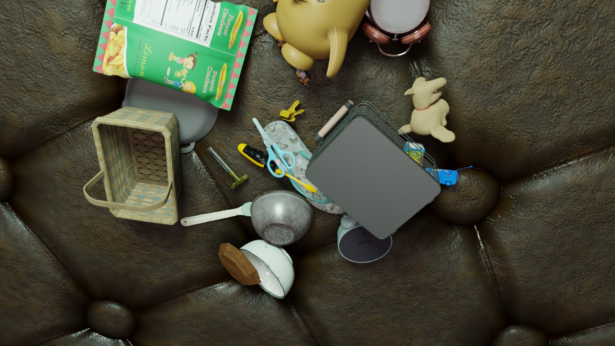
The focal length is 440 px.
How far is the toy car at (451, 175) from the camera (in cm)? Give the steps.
Opposite edges: (425, 168), (472, 167)
Physical size across the line of sight: about 10.3 cm
Apparent size = sqrt((472 - 425)^2 + (168 - 167)^2) = 47 px
Depth = focal length * physical size / apparent size = 440 * 10.3 / 47 = 96.4 cm
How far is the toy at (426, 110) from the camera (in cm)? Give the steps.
Opposite edges: (442, 77), (442, 142)
Physical size across the line of sight: about 12.6 cm
Apparent size = 142 - 77 = 65 px
Depth = focal length * physical size / apparent size = 440 * 12.6 / 65 = 85.3 cm
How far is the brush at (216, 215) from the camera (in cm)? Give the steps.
Opposite edges: (181, 224), (251, 207)
Physical size across the line of sight: about 17.0 cm
Apparent size = sqrt((251 - 181)^2 + (224 - 207)^2) = 72 px
Depth = focal length * physical size / apparent size = 440 * 17.0 / 72 = 103.9 cm
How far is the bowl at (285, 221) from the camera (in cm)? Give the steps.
Opposite edges: (250, 216), (312, 216)
Physical size across the line of sight: about 13.9 cm
Apparent size = 312 - 250 = 62 px
Depth = focal length * physical size / apparent size = 440 * 13.9 / 62 = 98.6 cm
